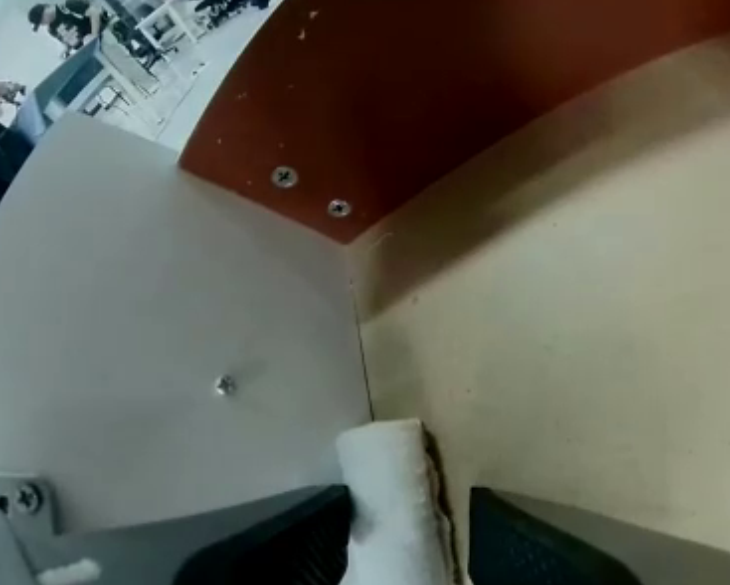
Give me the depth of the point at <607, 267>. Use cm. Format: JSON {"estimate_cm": 8.2}
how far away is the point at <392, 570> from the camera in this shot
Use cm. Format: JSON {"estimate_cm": 8.1}
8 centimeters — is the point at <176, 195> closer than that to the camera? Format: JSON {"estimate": false}
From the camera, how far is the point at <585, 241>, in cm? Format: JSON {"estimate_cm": 8.8}
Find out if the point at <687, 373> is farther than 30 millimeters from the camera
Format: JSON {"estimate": true}
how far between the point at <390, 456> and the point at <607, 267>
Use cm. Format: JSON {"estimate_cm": 10.0}
